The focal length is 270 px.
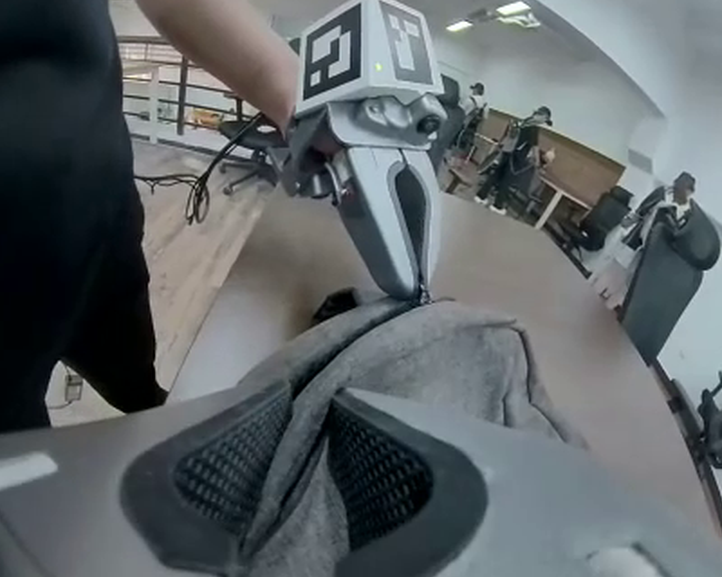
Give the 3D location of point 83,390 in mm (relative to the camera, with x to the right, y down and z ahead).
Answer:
(-920, 396, 633)

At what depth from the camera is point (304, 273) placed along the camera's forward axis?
289 millimetres

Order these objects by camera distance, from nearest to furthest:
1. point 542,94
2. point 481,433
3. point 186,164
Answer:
1. point 481,433
2. point 186,164
3. point 542,94

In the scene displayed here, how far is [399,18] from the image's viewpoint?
0.123 meters

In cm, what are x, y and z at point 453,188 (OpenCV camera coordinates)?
(54.6, -55.8, 149.4)

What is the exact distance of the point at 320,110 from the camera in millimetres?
142

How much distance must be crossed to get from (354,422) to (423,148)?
19.4 centimetres

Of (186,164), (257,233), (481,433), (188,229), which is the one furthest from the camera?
(186,164)

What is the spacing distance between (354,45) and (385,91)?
1.24 inches

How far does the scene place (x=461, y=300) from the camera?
356mm

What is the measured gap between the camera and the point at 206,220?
139.5 centimetres

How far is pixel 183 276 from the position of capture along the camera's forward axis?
1.086 metres

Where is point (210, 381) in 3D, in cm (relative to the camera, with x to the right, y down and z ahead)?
(-10.3, 6.9, 17.2)

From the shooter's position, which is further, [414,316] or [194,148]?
[194,148]

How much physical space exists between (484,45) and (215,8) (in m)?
5.566

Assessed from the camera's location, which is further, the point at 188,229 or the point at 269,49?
the point at 188,229

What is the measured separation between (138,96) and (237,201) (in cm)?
192.1

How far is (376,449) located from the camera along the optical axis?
0.263ft

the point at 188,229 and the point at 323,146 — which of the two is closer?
the point at 323,146

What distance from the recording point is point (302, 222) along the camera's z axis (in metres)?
0.357

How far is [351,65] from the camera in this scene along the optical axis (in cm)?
12.1
